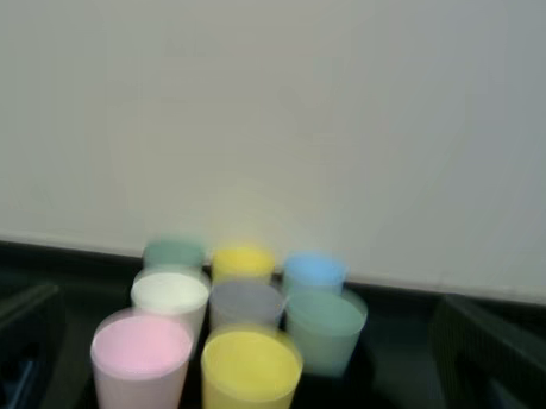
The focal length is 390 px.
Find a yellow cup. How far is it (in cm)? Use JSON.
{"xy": [251, 356], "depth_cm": 37.5}
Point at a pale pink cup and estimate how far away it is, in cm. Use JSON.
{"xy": [143, 341], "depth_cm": 36.8}
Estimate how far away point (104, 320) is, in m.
0.479
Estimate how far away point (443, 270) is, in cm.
53.0
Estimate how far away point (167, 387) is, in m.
0.317
